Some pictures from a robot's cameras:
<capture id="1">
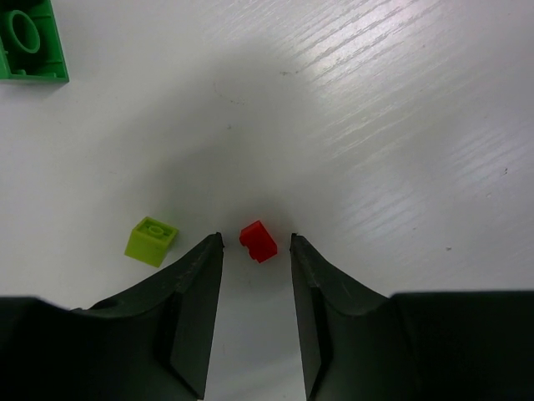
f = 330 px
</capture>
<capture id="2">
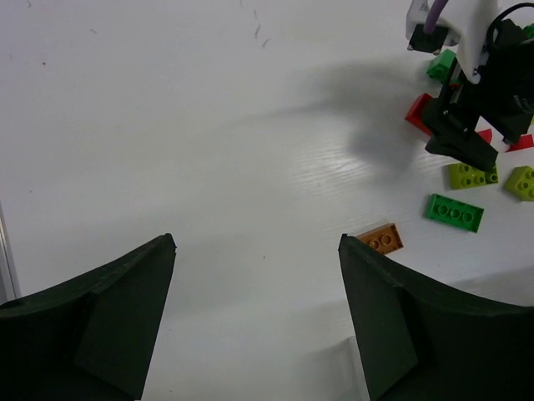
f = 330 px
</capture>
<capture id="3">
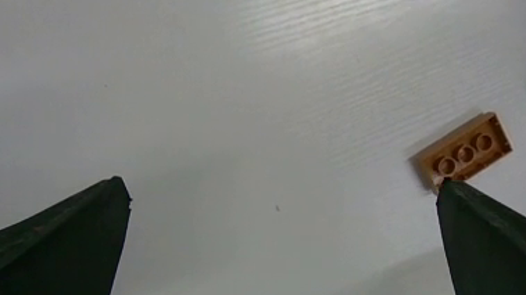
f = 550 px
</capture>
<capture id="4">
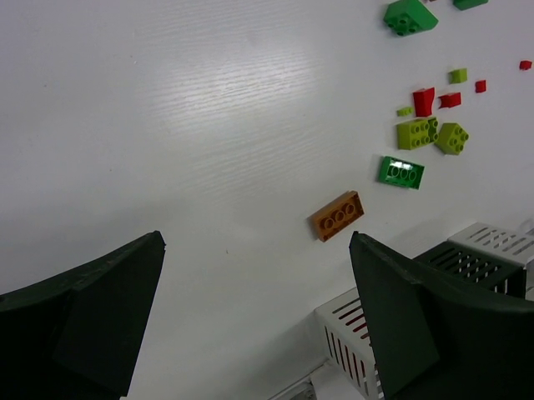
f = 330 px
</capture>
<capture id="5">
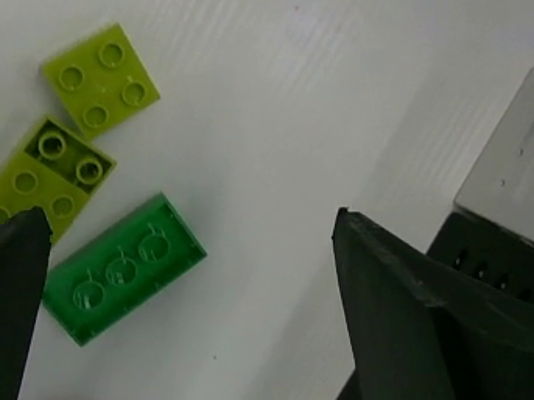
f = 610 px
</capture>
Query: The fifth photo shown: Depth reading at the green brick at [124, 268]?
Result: 0.247 m.
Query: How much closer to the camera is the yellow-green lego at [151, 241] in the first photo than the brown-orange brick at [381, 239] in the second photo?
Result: 0.256 m.
